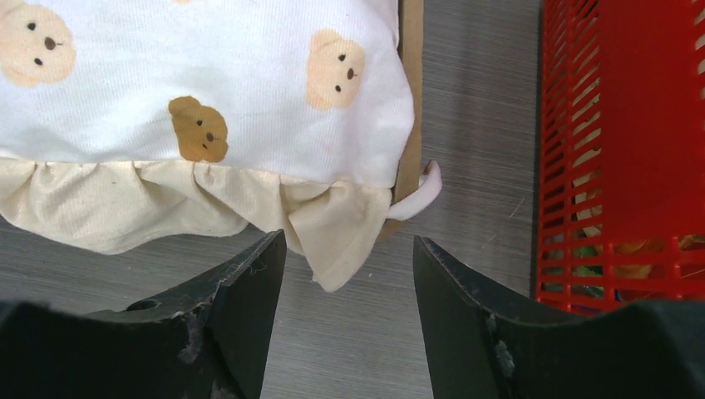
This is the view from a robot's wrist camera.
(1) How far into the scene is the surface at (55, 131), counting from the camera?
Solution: 177 mm
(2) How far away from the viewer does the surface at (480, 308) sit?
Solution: 73 mm
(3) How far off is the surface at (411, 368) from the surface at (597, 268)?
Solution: 174 mm
